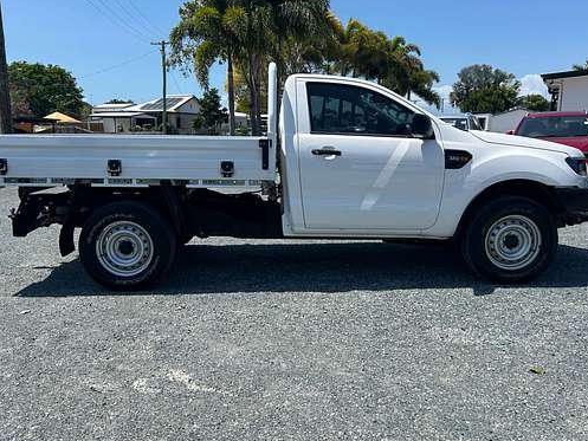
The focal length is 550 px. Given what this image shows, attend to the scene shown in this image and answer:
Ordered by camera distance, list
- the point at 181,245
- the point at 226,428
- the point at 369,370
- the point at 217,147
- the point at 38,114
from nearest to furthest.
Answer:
the point at 226,428, the point at 369,370, the point at 217,147, the point at 181,245, the point at 38,114

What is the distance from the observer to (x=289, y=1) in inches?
876

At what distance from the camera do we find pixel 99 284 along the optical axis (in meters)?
5.46

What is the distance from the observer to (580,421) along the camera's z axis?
126 inches

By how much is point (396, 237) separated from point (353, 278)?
65 cm

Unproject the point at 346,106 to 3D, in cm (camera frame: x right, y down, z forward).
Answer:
(52, -113, 548)

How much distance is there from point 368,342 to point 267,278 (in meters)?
1.91

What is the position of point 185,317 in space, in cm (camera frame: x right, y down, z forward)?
(-95, 84, 476)

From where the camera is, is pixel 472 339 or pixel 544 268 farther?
pixel 544 268

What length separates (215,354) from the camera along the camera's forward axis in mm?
4026

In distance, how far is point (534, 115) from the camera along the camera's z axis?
44.0 feet

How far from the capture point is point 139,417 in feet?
10.4

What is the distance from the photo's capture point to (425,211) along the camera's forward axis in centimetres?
551

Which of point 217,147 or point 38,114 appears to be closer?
point 217,147

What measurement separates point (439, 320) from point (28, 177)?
399cm

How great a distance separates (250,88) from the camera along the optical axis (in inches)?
911

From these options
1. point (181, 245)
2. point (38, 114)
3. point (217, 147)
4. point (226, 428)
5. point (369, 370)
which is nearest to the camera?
point (226, 428)

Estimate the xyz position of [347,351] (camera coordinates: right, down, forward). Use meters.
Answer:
(0.39, 0.97, 4.07)

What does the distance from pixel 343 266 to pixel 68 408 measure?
3.70 m

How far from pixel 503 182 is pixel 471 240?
2.23 ft

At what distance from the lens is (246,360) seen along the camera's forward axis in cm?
394

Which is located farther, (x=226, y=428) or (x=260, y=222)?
(x=260, y=222)

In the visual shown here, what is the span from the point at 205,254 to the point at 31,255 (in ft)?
7.27
